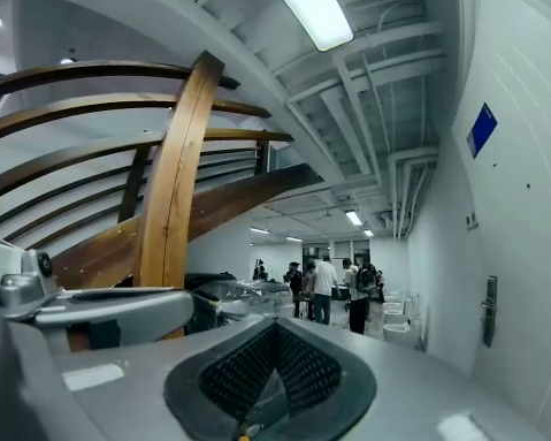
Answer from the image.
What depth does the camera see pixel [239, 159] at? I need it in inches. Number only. 107.5
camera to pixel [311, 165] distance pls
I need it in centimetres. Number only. 184.2
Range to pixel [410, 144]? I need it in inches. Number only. 56.3
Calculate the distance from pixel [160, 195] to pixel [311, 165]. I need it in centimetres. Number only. 163.1
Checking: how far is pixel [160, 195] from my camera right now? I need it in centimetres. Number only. 49.1
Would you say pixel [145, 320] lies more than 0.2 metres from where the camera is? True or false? False
